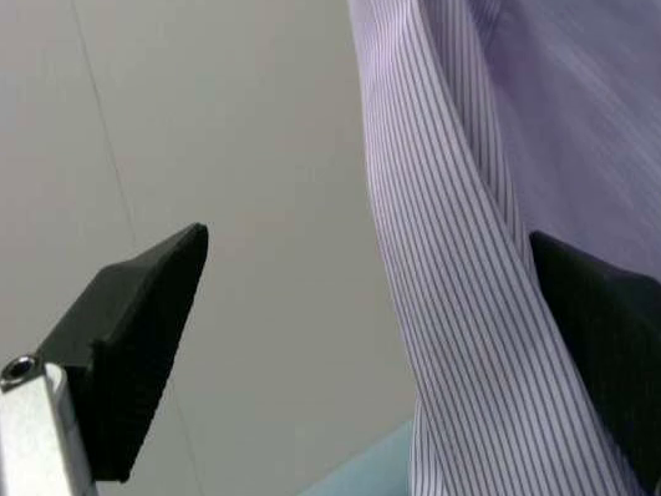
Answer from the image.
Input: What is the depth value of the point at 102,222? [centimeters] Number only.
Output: 53.3
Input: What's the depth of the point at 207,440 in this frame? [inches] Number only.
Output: 19.4
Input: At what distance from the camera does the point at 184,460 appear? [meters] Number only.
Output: 0.486
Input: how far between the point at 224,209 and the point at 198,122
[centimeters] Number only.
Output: 10.5
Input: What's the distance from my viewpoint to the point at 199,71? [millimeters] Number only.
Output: 582
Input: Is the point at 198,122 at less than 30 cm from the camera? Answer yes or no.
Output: no
